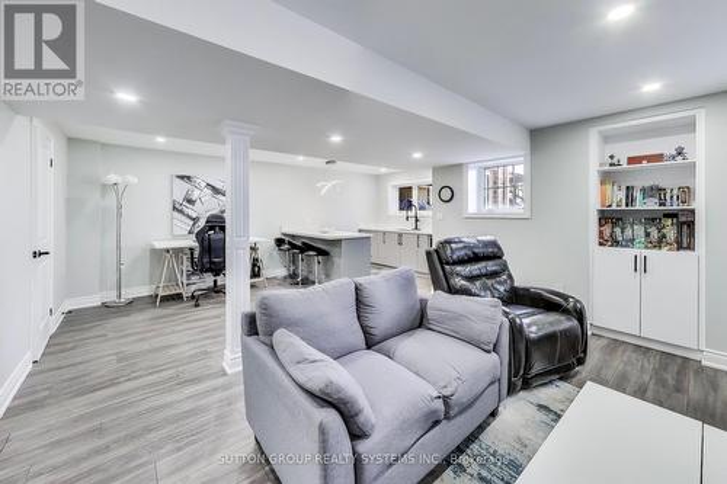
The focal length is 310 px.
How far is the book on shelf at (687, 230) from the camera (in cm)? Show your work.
Endpoints: (687, 211), (687, 250)
True size ≈ 37.5 cm
Apparent size = 250 - 211 = 39 px
Distance = focal length · true size / apparent size = 310 · 37.5 / 39 = 298.1 cm
